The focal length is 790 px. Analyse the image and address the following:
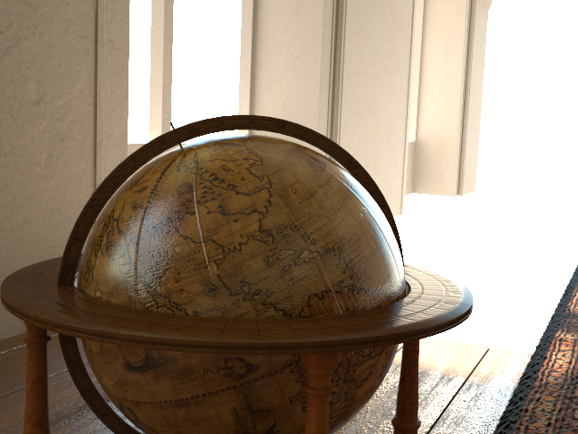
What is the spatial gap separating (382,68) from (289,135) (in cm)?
946

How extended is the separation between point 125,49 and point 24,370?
8.67ft

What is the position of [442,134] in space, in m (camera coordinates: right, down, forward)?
(3.32, -1.78, 16.91)

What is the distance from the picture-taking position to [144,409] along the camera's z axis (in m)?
1.96

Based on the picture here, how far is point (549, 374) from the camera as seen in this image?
4559 mm

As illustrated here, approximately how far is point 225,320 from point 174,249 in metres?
0.21

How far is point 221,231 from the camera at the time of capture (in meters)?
1.85

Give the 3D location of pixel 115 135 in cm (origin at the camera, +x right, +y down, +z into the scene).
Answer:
(-129, -61, 603)

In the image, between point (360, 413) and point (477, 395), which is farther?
point (477, 395)

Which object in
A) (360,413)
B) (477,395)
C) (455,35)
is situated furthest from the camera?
(455,35)

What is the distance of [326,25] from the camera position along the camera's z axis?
9.60m

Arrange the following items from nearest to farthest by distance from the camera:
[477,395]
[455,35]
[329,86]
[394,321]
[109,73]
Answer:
[394,321]
[477,395]
[109,73]
[329,86]
[455,35]

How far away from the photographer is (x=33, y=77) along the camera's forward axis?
16.7 feet

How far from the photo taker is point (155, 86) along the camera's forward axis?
8.19 metres

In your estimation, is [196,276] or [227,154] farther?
[227,154]

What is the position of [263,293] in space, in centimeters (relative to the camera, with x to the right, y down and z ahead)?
(-6, 17, 182)

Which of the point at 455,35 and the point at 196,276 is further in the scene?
the point at 455,35

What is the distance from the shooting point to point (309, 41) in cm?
959

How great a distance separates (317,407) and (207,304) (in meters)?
0.34

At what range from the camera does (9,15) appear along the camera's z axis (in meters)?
4.86

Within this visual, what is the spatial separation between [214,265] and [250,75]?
8.25 meters

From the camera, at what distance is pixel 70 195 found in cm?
549

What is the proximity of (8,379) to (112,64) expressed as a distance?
2580 millimetres
